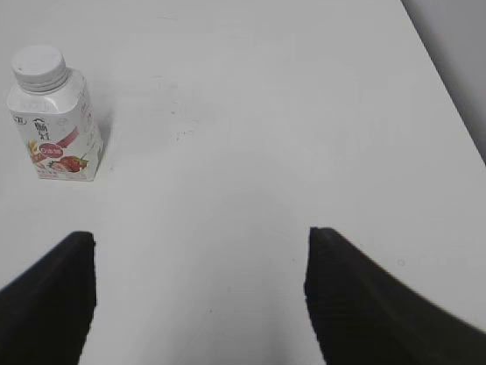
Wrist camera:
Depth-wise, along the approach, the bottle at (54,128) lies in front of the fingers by 24 centimeters.
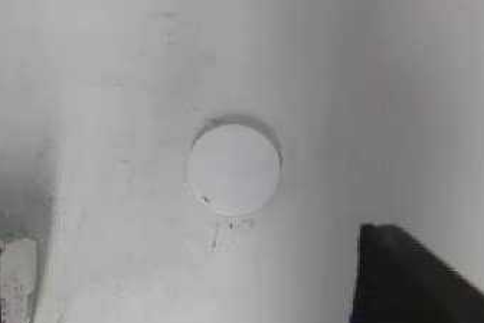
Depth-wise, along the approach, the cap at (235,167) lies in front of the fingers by 16 centimeters.
